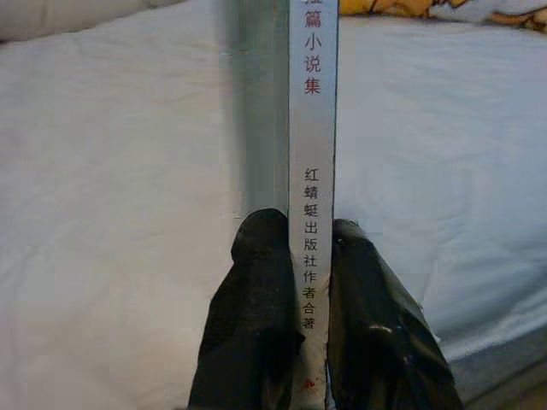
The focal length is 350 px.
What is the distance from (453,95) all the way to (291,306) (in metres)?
0.554

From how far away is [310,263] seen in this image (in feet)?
0.247

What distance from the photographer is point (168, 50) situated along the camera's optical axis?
0.813m

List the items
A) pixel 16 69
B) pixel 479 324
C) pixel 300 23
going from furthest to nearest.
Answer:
pixel 16 69 → pixel 479 324 → pixel 300 23

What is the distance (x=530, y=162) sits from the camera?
1.333 feet

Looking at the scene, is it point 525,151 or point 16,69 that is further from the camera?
point 16,69

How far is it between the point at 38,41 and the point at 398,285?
3.955ft

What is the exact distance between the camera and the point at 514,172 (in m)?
0.399

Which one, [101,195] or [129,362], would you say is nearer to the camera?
[129,362]

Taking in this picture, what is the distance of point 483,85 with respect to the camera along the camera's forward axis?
20.68 inches

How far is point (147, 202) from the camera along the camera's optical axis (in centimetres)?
42.8

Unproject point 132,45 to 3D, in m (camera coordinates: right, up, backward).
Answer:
(-0.353, 0.395, -0.854)

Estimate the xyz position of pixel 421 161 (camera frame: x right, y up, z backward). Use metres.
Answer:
(0.176, 0.055, -0.425)

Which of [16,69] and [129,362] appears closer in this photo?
[129,362]

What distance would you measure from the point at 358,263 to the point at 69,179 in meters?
0.513

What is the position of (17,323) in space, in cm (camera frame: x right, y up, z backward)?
(-24.3, -10.9, -32.7)

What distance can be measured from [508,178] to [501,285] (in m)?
0.125

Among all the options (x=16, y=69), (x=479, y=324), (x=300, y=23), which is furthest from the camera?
(x=16, y=69)

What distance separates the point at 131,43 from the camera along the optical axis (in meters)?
0.863

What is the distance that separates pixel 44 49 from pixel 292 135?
110.1 centimetres

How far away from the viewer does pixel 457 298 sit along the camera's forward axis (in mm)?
341

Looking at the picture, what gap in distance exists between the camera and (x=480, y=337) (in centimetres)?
36.3

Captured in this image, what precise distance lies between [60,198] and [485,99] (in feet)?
1.970
